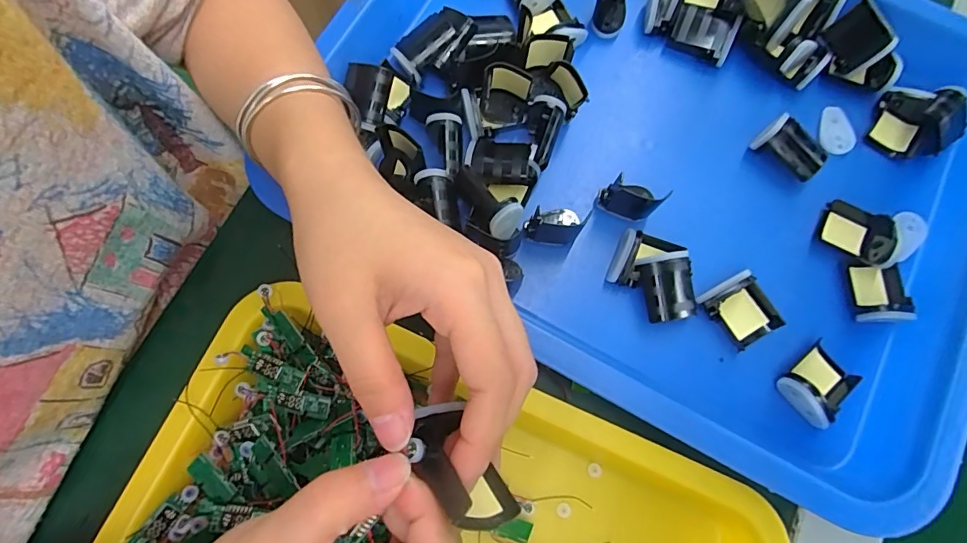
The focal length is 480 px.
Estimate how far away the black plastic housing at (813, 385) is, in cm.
28.9
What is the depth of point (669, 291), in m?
0.285
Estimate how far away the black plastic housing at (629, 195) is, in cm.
31.3
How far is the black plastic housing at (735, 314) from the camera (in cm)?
29.9
